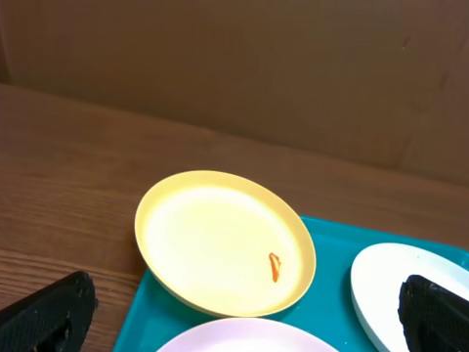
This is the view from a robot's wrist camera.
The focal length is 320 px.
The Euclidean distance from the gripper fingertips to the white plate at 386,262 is 31.6 cm.
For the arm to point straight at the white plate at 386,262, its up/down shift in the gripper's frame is 17.5 cm down.
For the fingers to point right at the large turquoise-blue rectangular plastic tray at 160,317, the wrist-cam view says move down.
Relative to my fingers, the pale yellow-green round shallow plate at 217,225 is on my left.
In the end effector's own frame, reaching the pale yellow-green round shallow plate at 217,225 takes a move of 3.3 cm left, 13.0 cm down and 22.0 cm forward.
